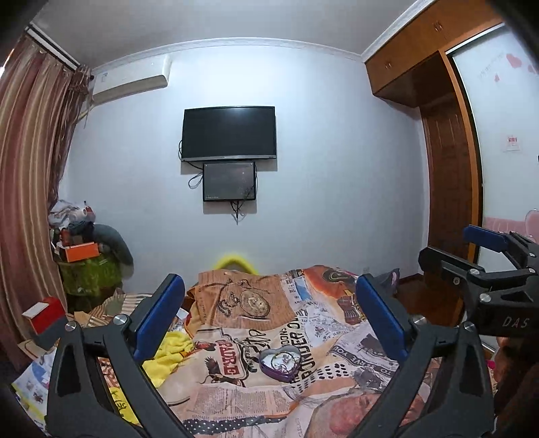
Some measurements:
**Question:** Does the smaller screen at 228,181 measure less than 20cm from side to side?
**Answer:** no

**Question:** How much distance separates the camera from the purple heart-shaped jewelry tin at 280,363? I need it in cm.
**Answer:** 38.9cm

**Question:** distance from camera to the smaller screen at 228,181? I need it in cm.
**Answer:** 148.3cm

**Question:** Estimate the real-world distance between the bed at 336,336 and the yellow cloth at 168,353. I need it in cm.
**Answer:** 47.7cm

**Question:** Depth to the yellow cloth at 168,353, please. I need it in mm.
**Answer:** 452mm

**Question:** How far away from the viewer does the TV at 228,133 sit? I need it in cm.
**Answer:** 145.3cm

